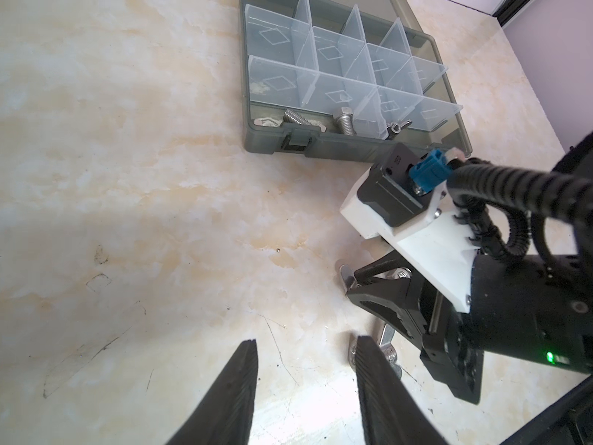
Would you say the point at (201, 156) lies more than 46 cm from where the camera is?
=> no
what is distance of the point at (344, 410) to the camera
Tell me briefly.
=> 22.8 cm, roughly.
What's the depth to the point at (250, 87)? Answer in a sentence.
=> I'd estimate 25.8 cm.
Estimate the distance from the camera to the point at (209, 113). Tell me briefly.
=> Maybe 26.4 cm.
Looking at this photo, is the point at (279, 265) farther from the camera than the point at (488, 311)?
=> yes
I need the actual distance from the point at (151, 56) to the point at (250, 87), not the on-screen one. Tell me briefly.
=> Roughly 10.9 cm in a straight line.
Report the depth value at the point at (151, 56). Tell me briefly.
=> 25.9 cm from the camera.
